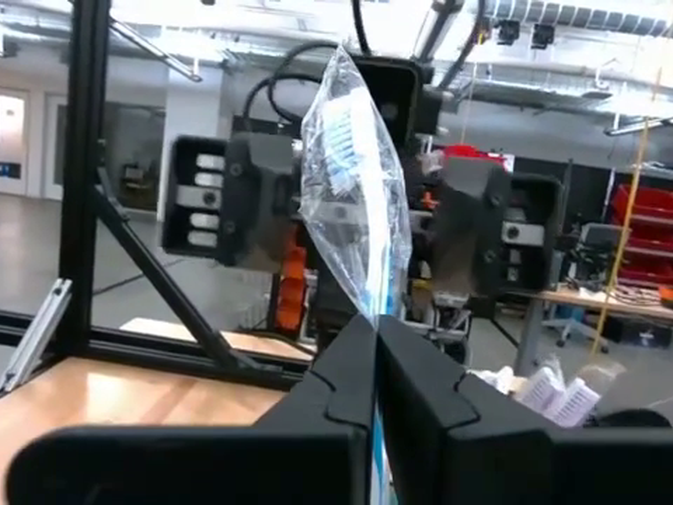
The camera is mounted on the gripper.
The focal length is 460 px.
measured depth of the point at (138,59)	477.5cm
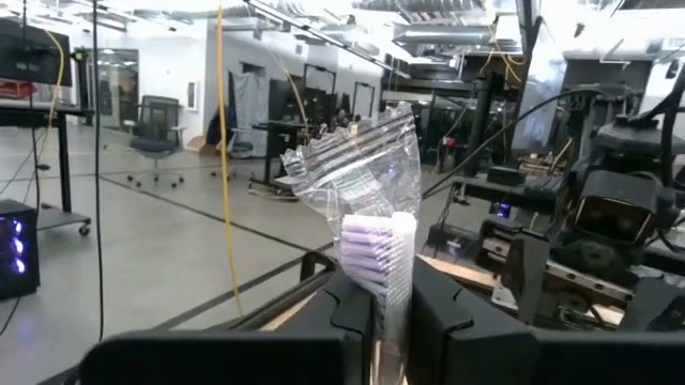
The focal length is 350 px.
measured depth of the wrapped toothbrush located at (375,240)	7.7cm
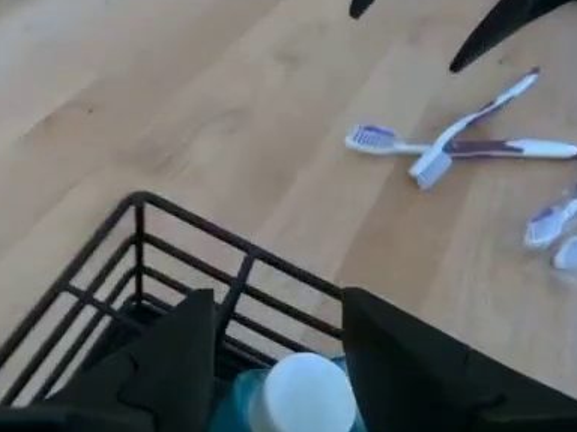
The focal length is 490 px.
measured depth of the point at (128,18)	33.6cm
